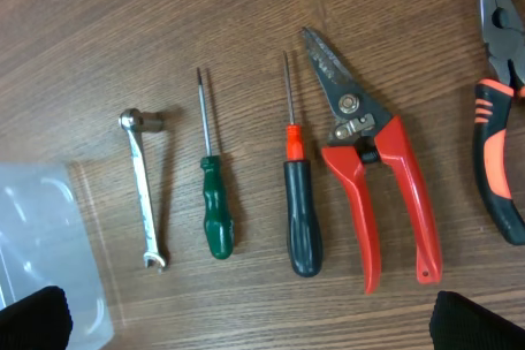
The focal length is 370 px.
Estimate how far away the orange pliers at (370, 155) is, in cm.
21.0
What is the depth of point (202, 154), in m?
0.28
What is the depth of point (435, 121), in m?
0.22
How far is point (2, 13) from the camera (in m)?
0.35
